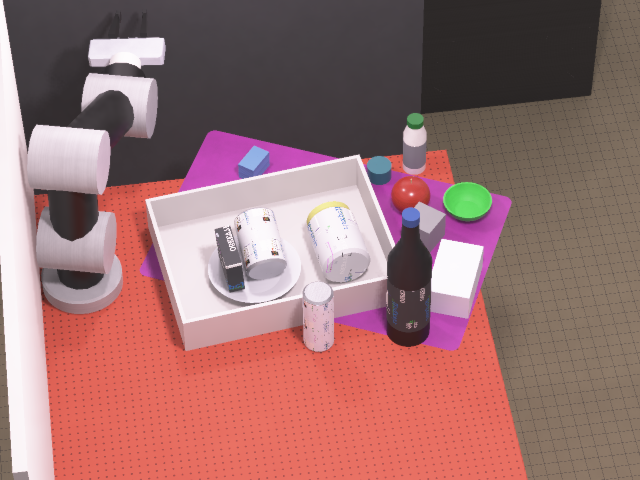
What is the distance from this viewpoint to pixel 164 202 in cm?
394.9

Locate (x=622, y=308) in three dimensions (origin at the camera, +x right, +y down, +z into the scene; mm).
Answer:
(679, 154, 4925)

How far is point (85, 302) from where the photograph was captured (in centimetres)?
383.8

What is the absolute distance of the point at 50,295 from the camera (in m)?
3.853

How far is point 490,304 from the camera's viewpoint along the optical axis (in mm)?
4938

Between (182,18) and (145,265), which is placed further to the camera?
(182,18)

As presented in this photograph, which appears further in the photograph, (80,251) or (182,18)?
(182,18)

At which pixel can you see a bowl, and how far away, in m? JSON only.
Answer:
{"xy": [467, 201], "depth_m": 4.022}

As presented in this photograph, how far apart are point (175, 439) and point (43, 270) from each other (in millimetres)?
427

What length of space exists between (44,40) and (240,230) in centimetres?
62.1

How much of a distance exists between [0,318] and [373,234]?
4.171 feet

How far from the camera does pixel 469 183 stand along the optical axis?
4.014m

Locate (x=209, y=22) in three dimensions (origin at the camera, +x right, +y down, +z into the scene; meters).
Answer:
(-0.213, -0.419, 4.224)

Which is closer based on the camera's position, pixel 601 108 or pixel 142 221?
pixel 142 221

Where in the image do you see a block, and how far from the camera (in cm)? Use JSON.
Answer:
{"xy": [254, 163], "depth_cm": 404.9}

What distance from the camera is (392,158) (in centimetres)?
410.2

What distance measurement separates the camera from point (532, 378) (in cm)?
479.7

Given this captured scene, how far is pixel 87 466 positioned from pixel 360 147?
1162 millimetres

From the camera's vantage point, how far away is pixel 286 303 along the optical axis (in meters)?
3.783
